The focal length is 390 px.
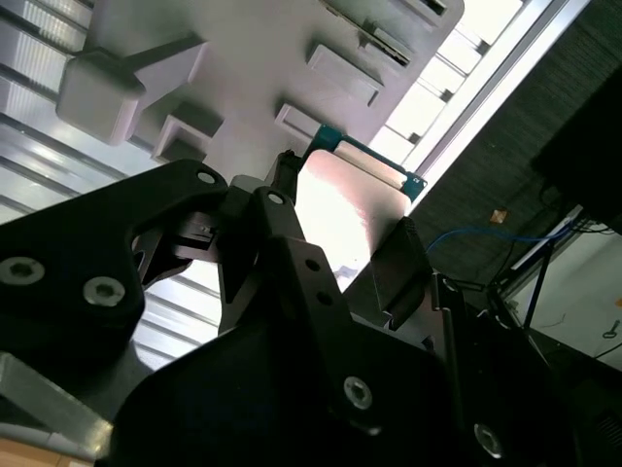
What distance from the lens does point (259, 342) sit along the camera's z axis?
7.3 centimetres

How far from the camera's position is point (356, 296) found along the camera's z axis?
1.45 m

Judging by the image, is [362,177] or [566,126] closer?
[362,177]

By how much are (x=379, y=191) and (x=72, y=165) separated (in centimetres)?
29.7

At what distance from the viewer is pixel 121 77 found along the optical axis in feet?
0.52

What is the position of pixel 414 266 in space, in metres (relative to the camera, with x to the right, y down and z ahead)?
(0.035, 0.012, 0.130)

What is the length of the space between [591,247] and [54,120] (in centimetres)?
137.4

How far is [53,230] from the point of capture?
0.07 meters

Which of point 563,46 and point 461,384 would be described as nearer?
point 461,384

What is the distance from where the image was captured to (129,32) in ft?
0.88

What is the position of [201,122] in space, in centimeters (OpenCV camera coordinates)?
(-7.9, -8.0, 28.1)

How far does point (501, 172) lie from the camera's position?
46.47 inches

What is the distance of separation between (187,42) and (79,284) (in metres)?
0.24

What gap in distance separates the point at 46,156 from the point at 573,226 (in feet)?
3.79

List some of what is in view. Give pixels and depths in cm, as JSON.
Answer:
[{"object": "cpu", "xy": [350, 199], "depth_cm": 14.7}, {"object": "grey fixture plate", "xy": [252, 59], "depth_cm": 27.5}]

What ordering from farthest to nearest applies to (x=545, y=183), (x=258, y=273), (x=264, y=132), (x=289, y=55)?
(x=545, y=183) → (x=264, y=132) → (x=289, y=55) → (x=258, y=273)

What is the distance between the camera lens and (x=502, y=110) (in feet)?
3.54

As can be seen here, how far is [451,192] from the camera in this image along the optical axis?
1220 mm
